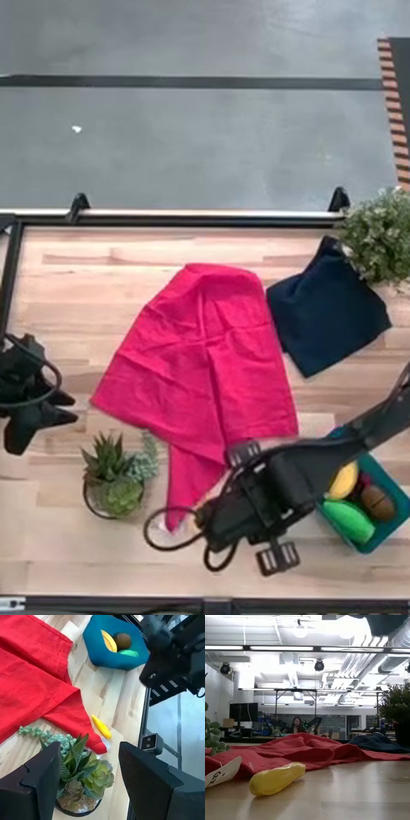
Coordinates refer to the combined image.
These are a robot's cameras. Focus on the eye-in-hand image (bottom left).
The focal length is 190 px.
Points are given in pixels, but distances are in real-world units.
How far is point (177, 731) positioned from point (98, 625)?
2.40 meters

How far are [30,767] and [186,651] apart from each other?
307mm

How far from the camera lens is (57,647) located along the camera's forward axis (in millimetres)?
430

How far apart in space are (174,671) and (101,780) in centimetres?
20.3

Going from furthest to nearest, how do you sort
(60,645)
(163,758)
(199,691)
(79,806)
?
1. (163,758)
2. (199,691)
3. (60,645)
4. (79,806)

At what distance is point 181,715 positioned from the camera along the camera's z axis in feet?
9.31

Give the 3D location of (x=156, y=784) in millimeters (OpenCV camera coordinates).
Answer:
(20, 25, 71)

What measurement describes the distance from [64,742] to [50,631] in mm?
294

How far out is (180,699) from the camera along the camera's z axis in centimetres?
302.8

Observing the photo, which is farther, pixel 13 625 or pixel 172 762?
pixel 172 762

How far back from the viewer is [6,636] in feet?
1.06

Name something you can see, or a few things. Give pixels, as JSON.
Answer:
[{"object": "yellow banana", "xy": [108, 640]}]

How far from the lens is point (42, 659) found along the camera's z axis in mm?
365

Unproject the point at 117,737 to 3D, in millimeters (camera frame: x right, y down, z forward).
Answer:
(35, 49, 456)

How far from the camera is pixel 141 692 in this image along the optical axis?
0.60 meters

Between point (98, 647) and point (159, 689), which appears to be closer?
point (98, 647)

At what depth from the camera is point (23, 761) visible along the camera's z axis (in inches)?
11.31

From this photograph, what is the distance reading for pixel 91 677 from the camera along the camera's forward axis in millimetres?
471
